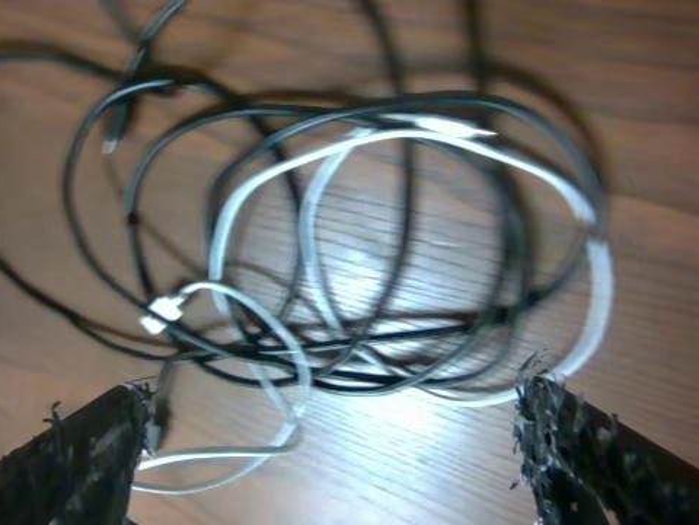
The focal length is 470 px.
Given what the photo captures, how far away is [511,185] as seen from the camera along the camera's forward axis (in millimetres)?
182

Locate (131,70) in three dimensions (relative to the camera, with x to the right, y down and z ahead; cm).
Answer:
(-10.3, -9.0, 21.5)

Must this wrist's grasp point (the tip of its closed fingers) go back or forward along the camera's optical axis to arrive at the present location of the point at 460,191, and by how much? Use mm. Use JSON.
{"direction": "forward", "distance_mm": 94}

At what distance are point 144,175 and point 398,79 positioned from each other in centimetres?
13.7

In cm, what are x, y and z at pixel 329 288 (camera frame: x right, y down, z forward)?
(-1.0, 1.2, 22.4)

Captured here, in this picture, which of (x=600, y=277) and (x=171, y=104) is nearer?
(x=600, y=277)

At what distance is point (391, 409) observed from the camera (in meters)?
0.24

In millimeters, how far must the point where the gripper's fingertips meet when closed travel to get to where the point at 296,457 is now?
194

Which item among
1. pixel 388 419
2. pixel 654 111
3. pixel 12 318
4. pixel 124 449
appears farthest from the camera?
pixel 12 318

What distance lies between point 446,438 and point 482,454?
18mm

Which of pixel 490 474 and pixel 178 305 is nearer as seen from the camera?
pixel 490 474

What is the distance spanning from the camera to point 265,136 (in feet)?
0.68

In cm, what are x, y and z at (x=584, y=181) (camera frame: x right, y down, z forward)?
(8.4, -2.9, 17.4)

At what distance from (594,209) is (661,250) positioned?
0.088 ft

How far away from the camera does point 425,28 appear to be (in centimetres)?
17.2

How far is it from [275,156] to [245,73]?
0.04 metres

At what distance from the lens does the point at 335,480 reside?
0.879ft

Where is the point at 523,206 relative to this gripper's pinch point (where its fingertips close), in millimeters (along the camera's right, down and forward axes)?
(72, -56, 89)

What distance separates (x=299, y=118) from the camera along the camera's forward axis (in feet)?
0.65

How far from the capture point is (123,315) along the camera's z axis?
27.7cm

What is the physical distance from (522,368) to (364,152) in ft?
0.37

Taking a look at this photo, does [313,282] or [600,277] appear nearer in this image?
[600,277]

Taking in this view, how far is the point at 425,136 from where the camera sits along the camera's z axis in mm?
182

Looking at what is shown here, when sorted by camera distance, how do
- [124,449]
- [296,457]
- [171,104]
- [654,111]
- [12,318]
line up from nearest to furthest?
[124,449] → [654,111] → [171,104] → [296,457] → [12,318]

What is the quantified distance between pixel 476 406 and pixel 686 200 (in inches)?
4.60

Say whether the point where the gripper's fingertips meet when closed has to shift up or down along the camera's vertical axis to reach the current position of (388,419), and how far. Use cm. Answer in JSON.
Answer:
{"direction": "down", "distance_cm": 4.5}

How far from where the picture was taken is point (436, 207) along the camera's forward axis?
194 millimetres
